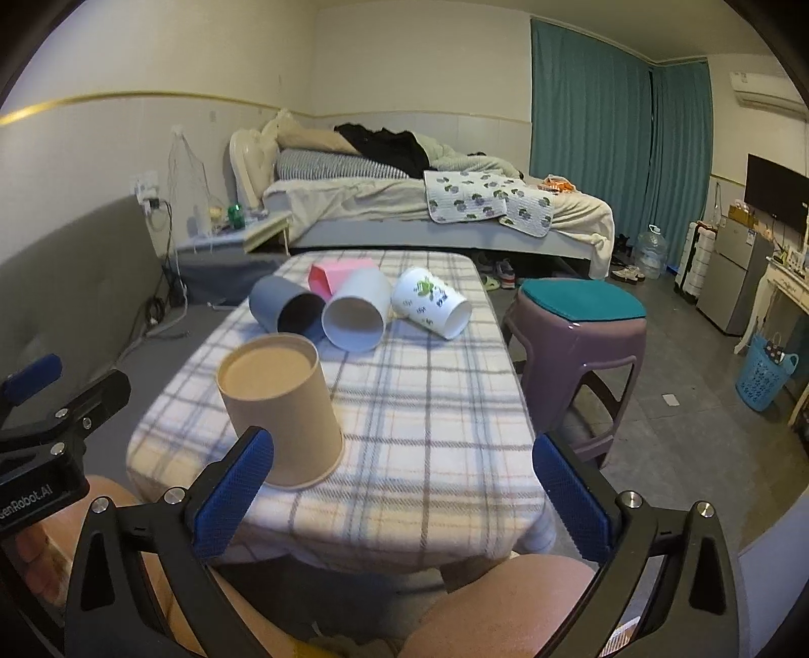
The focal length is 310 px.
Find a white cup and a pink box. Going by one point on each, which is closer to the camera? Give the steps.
White cup: pixel (422, 298), depth ≈ 36.3 cm
Pink box: pixel (327, 275), depth ≈ 41.1 cm
Compare the depths: 36.3 < 41.1
Closer: white cup
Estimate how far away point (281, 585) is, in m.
0.490
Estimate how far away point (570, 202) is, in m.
1.380
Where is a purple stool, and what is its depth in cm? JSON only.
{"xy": [574, 327], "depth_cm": 51.1}
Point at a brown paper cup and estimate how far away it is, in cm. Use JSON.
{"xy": [271, 382], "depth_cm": 18.7}
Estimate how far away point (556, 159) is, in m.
2.474
